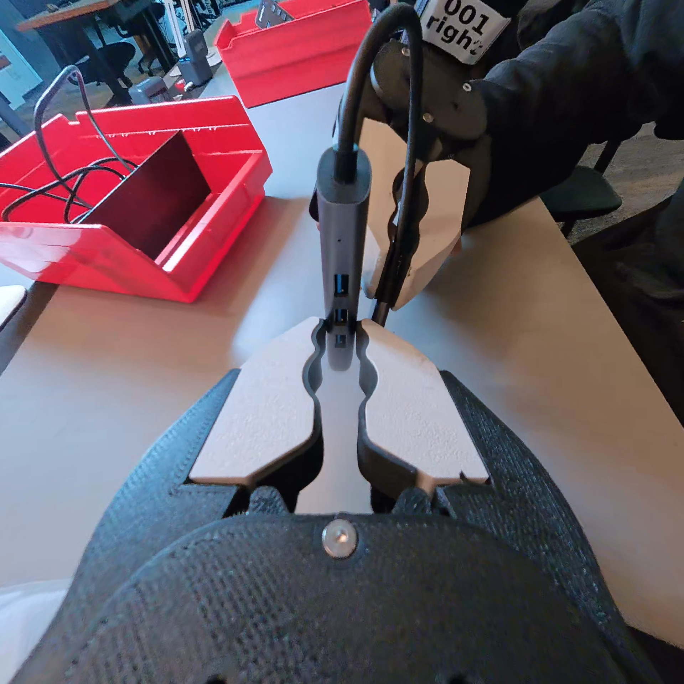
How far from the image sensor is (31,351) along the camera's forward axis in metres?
0.30

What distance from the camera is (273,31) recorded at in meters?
0.50

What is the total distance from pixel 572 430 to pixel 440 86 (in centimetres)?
21.9

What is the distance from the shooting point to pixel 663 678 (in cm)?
11.3

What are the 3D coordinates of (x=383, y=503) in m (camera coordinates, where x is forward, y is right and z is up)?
(0.177, 0.026, -0.099)

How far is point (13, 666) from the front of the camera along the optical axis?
4.91 inches

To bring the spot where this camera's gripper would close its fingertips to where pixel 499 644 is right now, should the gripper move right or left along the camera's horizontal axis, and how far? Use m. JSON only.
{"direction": "right", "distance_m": 0.022}

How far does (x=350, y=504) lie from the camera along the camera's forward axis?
0.18 meters

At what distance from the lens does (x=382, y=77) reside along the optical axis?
0.492 ft

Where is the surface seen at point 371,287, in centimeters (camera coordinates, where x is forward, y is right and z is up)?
(13.6, 1.4, 2.6)

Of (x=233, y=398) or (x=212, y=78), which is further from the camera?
(x=212, y=78)

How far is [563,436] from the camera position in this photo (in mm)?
178

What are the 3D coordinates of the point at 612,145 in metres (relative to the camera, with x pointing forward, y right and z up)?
(0.698, 0.659, 0.478)

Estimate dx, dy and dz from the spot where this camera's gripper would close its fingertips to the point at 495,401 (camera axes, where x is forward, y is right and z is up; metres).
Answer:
(0.052, 0.105, -0.050)

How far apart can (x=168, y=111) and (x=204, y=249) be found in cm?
19.6

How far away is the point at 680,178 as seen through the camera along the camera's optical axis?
1.24 m

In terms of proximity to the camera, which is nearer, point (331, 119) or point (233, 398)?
point (233, 398)

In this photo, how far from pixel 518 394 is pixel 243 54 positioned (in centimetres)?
71.7

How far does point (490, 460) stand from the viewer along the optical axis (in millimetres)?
67

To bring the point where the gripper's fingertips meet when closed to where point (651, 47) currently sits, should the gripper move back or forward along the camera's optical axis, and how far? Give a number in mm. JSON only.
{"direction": "forward", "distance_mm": 83}

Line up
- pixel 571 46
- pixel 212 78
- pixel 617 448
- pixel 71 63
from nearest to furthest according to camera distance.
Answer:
pixel 617 448 → pixel 571 46 → pixel 212 78 → pixel 71 63

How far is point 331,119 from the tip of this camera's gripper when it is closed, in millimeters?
486

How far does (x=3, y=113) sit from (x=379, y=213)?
0.81 metres

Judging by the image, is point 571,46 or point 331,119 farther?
point 331,119

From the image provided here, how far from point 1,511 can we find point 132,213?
282mm

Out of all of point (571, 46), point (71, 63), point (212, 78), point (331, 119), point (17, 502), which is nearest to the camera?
point (17, 502)

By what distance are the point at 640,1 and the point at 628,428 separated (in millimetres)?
329
